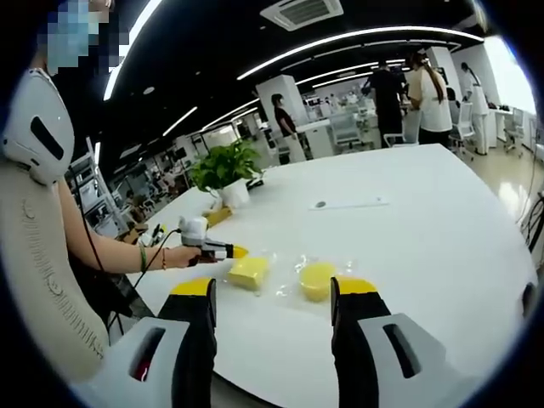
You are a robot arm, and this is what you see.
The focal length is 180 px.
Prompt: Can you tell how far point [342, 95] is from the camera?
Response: 5.37 metres.

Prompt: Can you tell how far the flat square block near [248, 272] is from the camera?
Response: 0.41 metres.

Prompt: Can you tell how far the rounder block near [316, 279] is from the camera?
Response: 0.33 metres.

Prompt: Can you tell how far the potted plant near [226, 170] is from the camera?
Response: 0.77 metres.

